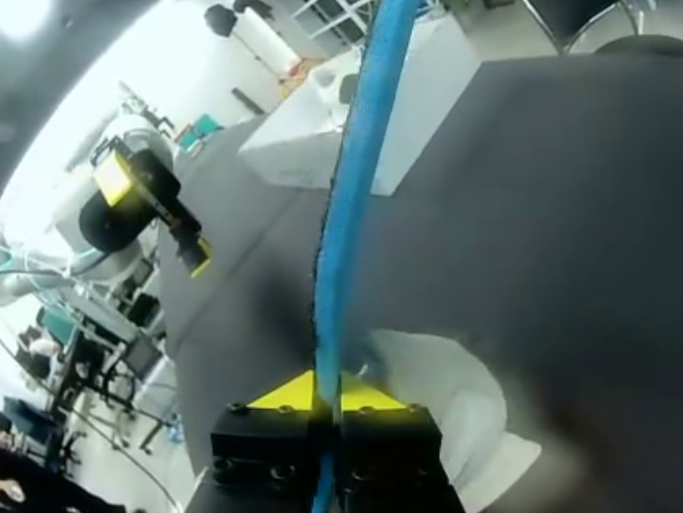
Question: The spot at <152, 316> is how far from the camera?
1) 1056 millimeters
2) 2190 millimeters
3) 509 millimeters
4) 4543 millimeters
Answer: 2

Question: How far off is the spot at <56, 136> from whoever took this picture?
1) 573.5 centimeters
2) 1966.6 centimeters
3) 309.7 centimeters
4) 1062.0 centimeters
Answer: 3

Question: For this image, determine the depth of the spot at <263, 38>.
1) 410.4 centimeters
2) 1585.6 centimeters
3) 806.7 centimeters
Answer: 1

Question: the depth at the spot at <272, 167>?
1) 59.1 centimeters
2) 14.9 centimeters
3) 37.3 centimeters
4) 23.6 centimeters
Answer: 1

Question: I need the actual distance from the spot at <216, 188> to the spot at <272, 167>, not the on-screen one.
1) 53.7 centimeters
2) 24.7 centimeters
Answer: 1

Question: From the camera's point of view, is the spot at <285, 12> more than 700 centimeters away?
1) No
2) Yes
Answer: 1

